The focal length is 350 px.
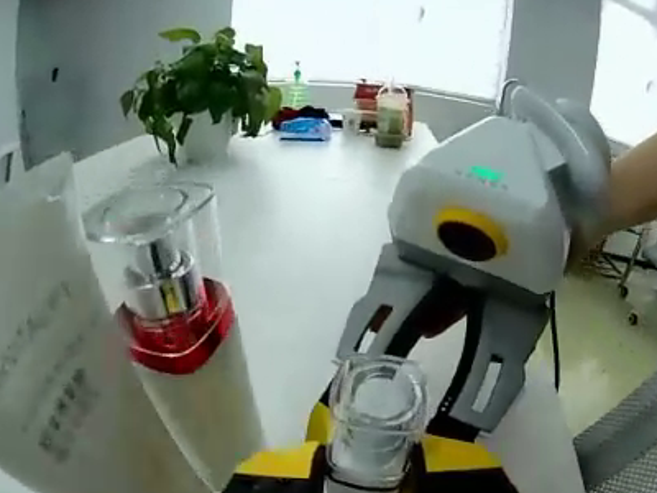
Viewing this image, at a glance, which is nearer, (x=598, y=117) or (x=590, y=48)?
(x=590, y=48)

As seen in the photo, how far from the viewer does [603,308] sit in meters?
1.585

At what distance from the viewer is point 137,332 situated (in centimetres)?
9.1

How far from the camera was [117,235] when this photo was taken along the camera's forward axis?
0.079 metres

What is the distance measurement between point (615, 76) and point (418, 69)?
58.28 inches

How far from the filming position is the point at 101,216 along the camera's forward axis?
0.084 m

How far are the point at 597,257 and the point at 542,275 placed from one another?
2801mm

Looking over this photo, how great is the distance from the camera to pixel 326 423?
0.470 feet

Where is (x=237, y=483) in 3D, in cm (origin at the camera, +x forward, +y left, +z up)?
(7.2, 2.5, -6.0)

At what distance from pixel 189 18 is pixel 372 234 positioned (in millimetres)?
2410

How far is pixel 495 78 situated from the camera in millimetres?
1909

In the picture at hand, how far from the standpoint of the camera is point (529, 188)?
0.096m

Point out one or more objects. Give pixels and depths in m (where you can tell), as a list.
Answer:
- potted plant [202, 89]: 0.655 m
- white tube [9, 363]
- white table [304, 224]: 0.476 m
- clear cap [378, 393]

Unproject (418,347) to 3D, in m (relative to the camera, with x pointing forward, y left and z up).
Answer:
(0.271, -0.074, -0.083)

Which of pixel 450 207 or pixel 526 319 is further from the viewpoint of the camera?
pixel 526 319

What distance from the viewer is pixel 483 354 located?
0.136 meters

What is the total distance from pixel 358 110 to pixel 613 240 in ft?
7.780

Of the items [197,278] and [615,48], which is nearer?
[197,278]
